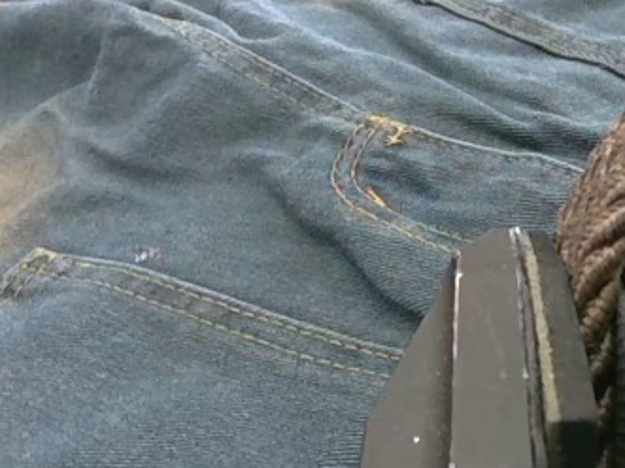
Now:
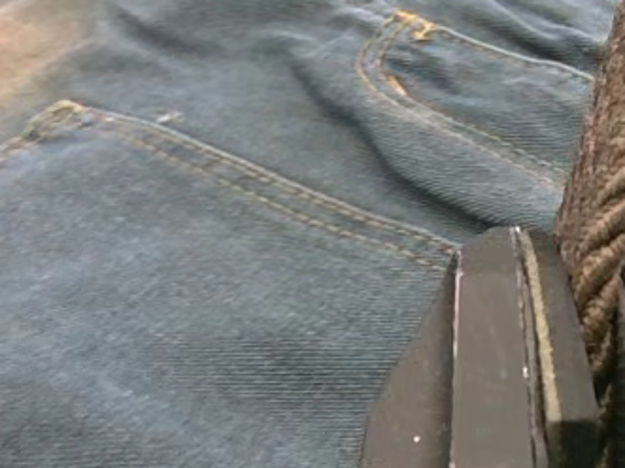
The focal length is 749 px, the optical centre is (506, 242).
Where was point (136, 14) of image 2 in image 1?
[105, 147]
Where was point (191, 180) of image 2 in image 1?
[173, 323]
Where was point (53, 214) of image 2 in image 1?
[33, 378]
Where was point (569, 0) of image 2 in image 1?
[543, 81]
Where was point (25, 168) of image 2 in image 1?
[1, 331]
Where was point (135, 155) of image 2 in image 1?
[113, 303]
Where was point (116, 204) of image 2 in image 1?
[97, 359]
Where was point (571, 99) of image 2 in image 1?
[555, 192]
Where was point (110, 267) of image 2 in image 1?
[95, 433]
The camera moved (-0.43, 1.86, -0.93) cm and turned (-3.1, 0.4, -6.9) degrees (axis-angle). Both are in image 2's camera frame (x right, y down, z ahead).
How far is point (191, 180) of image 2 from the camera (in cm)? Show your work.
In image 1: (173, 323)
Lens distortion: small
Corrected for the turn = (173, 323) rotated by (3.1, -0.4, 6.9) degrees = (163, 242)
Shift in y = 242 - 180 = 62 px
Pixels from centre = 242 - 242 = 0 px
Depth = (focal length * move down - pixels from centre * move ahead) / shift = (749 * 1.86 - 0 * (-0.93)) / 62 = (1393.14 - 0) / 62 = 1393.14 / 62 = 22.5 cm
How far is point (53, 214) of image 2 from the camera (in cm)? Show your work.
In image 1: (33, 378)
Lens distortion: small
Corrected for the turn = (33, 378) rotated by (3.1, -0.4, 6.9) degrees = (18, 279)
Shift in y = 279 - 214 = 65 px
Pixels from centre = 279 - 242 = 37 px
Depth = (focal length * move down - pixels from centre * move ahead) / shift = (749 * 1.86 - 37 * (-0.93)) / 65 = (1393.14 - (-34.41)) / 65 = 1427.55 / 65 = 22.0 cm
